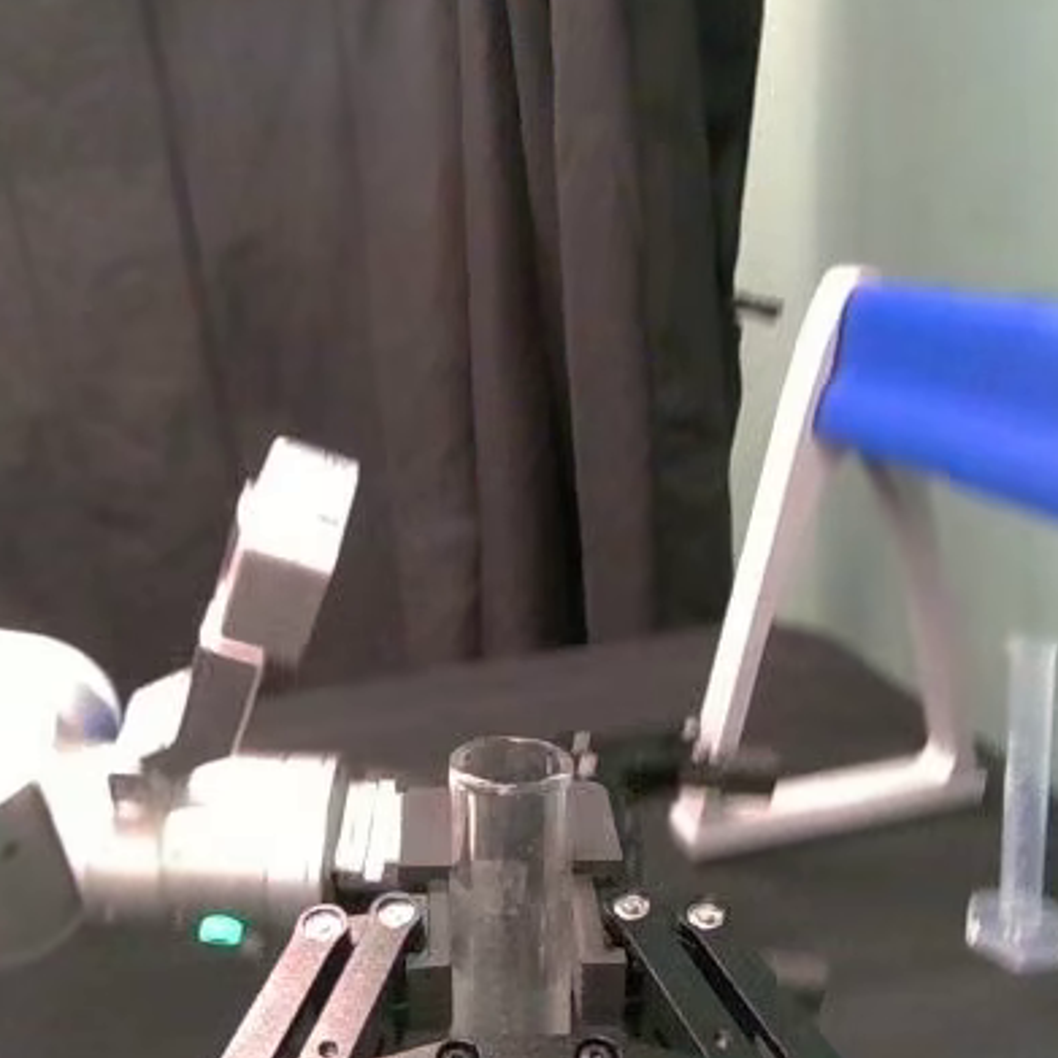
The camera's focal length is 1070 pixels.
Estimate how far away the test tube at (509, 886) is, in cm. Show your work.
True size ≈ 1.7 cm
Edges: (450, 886), (569, 886)
Size in pixels = 569 − 450 = 119 px
Depth = focal length × true size / size in pixels = 1070 × 1.7 / 119 = 15.3 cm
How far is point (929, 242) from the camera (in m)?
0.996
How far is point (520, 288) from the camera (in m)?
0.976
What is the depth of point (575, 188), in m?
0.843
